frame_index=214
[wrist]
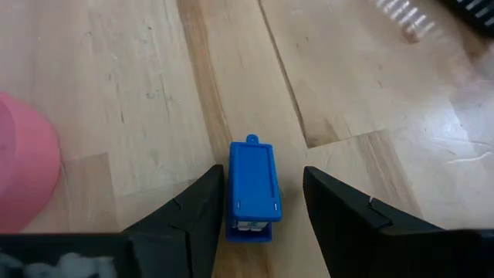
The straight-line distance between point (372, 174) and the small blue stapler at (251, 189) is 6 centimeters.
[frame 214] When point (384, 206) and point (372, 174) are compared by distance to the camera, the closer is point (384, 206).
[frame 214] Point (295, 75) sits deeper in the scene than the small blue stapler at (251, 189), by 3 centimeters.
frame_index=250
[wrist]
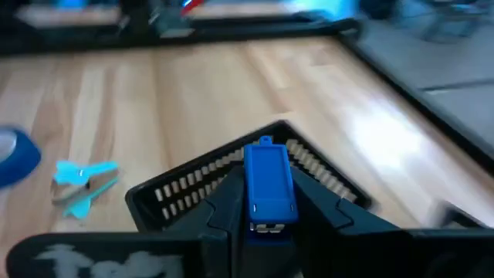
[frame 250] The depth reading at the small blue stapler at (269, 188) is 9 centimeters.
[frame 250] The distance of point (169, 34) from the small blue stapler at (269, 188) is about 41 centimeters.
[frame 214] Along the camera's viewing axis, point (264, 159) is 10 centimeters out.
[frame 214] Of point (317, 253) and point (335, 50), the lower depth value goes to point (317, 253).
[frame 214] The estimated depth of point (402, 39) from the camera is 14 centimeters.
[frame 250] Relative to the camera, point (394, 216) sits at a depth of 24 centimeters.
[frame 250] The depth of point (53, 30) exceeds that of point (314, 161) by 15 centimeters.
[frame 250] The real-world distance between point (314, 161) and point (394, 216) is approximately 10 centimeters.
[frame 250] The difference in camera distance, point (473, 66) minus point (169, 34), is 152 centimeters.
